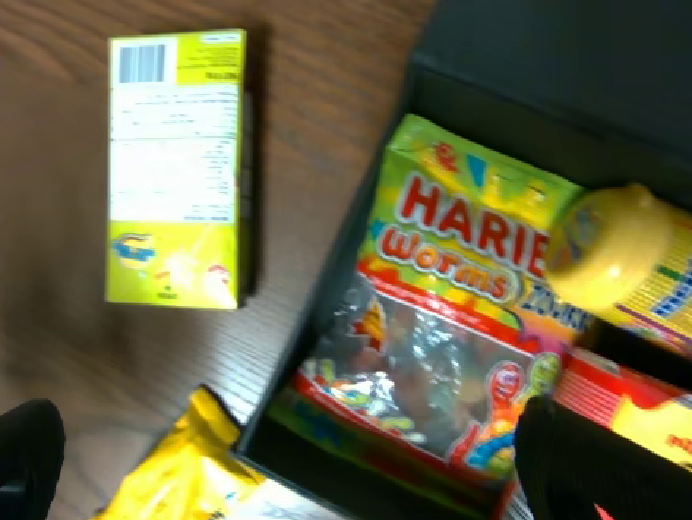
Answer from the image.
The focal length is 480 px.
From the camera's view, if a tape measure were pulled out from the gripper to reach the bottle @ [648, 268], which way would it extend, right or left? right
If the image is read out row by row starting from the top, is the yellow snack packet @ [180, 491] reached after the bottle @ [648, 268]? yes
